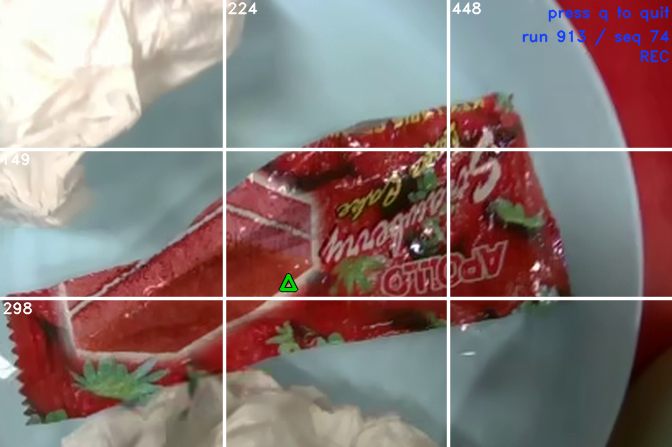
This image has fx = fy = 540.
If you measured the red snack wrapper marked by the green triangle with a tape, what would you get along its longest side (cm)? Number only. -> 13.2
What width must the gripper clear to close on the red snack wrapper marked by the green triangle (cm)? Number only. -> 4.2
